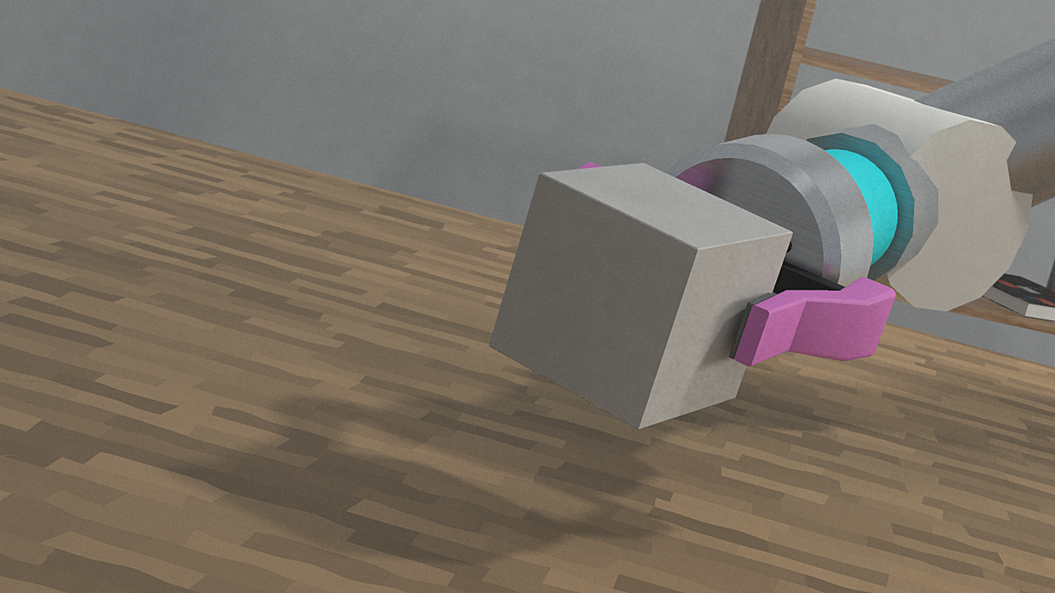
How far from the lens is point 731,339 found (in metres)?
0.534

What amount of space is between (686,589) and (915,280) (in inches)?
9.50

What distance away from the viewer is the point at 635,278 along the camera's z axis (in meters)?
0.503

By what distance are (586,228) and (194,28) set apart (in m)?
3.639

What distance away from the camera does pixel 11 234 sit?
0.765 m

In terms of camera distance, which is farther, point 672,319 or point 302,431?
point 302,431

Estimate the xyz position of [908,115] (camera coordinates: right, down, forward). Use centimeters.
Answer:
(15.8, -7.5, 72.7)

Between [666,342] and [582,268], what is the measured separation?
3.5 cm

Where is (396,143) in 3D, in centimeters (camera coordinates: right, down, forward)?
(-30.6, -35.9, 410.8)

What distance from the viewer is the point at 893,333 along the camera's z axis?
102.2cm

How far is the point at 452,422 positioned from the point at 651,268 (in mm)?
166

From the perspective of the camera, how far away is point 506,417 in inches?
26.27

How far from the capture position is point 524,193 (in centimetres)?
415.5

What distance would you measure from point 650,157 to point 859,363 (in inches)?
128.42

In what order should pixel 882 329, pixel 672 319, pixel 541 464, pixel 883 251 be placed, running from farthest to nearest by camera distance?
pixel 883 251 > pixel 541 464 > pixel 882 329 > pixel 672 319

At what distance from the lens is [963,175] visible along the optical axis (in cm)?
71.9

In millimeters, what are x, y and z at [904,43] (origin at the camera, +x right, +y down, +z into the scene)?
(890, -598, 4135)

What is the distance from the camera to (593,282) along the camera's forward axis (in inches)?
20.16

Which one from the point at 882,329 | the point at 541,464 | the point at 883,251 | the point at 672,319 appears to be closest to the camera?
the point at 672,319

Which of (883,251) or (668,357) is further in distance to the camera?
(883,251)

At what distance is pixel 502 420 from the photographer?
0.662 m

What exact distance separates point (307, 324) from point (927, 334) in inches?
17.90
